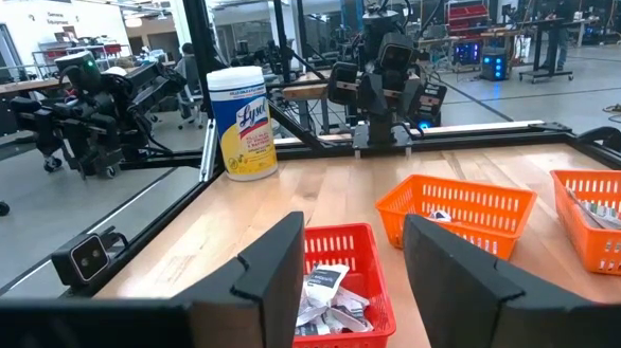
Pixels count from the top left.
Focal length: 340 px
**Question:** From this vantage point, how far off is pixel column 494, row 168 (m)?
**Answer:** 0.643 meters

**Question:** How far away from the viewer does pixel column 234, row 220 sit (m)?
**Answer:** 0.564 meters

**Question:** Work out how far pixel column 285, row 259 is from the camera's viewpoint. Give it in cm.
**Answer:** 7.8 centimeters

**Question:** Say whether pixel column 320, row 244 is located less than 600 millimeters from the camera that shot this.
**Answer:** yes

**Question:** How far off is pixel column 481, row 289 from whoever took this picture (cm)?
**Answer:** 6.0 centimeters

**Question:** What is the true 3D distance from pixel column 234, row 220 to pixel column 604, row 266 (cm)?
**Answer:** 48.2 centimeters

